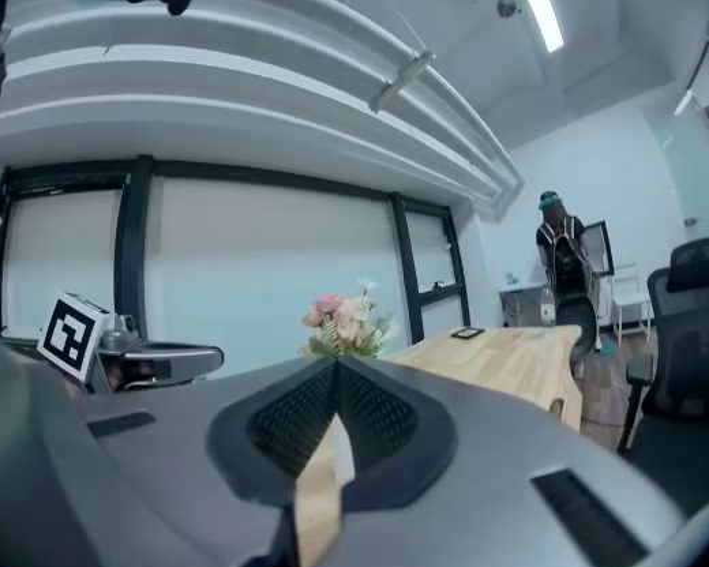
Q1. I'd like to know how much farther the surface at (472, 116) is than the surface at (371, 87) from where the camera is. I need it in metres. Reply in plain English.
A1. Looks like 0.234 metres.

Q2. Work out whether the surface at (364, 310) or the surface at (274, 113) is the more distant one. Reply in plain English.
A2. The surface at (274, 113) is further.

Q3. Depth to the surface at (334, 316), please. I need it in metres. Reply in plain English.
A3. The surface at (334, 316) sits about 0.297 metres away.

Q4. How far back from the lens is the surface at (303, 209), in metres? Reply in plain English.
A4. Estimated at 1.151 metres.

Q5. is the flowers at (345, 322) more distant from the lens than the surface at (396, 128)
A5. no

